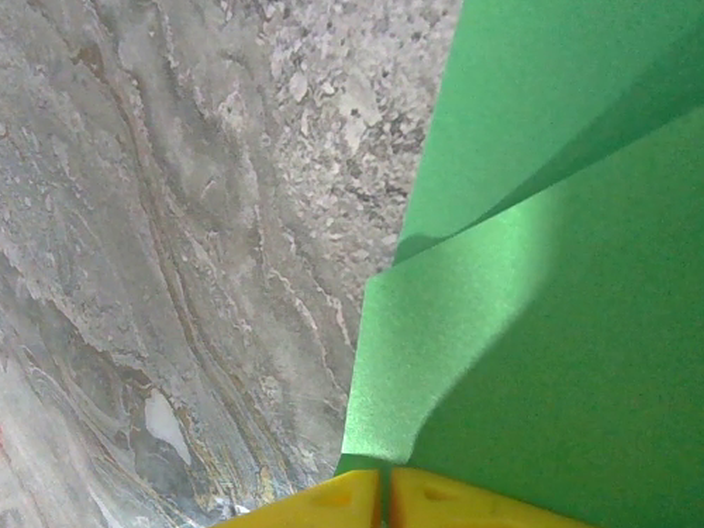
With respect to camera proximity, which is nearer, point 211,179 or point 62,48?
point 211,179

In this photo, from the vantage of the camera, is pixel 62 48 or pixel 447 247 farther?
pixel 62 48

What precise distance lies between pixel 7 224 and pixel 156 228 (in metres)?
0.099

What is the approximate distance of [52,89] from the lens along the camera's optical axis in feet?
0.470

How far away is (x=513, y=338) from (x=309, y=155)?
0.043 m

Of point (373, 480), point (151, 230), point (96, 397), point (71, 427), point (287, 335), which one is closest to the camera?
point (373, 480)

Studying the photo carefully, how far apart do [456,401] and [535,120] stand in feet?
0.127

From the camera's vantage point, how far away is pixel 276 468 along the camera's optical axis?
116 millimetres

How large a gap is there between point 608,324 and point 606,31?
0.099 ft

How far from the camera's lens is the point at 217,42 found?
0.315 ft

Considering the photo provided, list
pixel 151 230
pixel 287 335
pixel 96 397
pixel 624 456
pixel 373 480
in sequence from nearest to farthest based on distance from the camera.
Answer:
pixel 624 456 < pixel 373 480 < pixel 287 335 < pixel 151 230 < pixel 96 397

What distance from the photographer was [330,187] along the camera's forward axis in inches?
3.40

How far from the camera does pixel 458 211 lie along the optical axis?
0.071 metres

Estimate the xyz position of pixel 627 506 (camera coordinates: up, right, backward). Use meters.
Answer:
(-0.028, 0.032, -0.061)

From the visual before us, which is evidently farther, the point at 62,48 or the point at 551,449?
the point at 62,48

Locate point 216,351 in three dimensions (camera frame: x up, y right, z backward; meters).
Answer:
(-0.019, -0.029, -0.121)

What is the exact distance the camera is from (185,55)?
10.3cm

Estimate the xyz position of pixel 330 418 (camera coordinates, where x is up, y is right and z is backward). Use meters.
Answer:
(-0.028, -0.004, -0.100)

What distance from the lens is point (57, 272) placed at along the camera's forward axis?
0.566ft

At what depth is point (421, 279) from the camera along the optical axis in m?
0.075

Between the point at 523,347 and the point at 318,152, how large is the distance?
4.3 centimetres

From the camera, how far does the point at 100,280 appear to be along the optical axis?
152 millimetres
